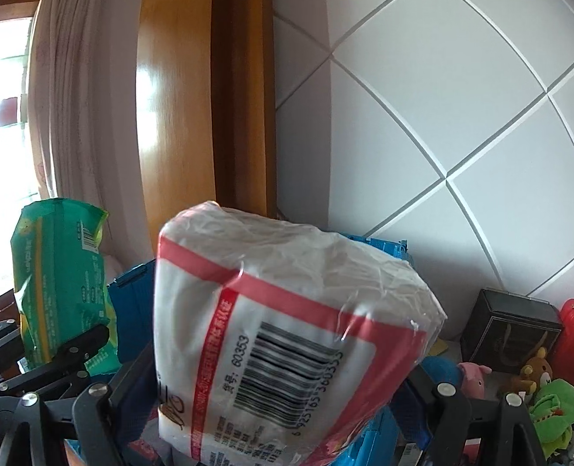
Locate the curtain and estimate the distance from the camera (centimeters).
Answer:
[64,110], 79.0 centimeters

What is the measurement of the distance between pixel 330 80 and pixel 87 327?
0.70 meters

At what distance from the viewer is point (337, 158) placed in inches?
26.11

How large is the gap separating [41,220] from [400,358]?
0.23 meters

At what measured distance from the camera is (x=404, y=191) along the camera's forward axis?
2.027 feet

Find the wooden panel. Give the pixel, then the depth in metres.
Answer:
[173, 97], 0.610 metres

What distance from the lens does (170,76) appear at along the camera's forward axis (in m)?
0.59

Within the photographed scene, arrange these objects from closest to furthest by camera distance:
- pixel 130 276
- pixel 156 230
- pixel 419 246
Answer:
1. pixel 130 276
2. pixel 419 246
3. pixel 156 230

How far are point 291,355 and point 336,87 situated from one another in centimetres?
68.5

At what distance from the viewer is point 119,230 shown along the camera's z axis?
3.905 feet

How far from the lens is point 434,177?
57.6cm

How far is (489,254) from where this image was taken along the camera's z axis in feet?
1.83

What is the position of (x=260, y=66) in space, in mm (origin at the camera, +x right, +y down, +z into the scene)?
(-55, -399, 549)

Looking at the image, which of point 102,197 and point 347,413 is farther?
point 102,197

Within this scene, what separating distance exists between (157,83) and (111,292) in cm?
60.4

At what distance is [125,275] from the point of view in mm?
360

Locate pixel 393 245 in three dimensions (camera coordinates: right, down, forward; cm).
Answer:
(22.3, 2.3, 52.9)

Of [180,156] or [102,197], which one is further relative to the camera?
[102,197]

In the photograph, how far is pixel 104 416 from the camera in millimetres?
51
